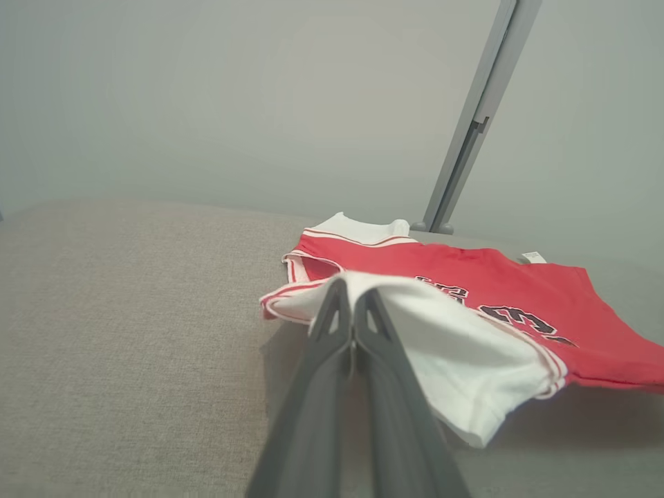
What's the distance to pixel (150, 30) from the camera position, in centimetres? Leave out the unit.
59.3
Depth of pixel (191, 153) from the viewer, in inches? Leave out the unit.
28.2
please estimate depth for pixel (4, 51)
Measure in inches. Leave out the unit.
23.3
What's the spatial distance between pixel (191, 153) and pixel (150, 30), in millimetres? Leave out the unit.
214
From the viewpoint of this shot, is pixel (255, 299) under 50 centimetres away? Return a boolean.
True
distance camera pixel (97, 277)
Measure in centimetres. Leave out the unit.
34.1
